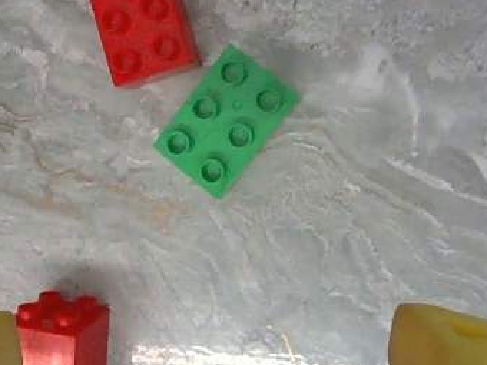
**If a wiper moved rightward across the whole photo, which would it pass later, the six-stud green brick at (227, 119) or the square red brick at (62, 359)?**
the six-stud green brick

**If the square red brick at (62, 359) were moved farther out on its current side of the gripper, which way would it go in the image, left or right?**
left

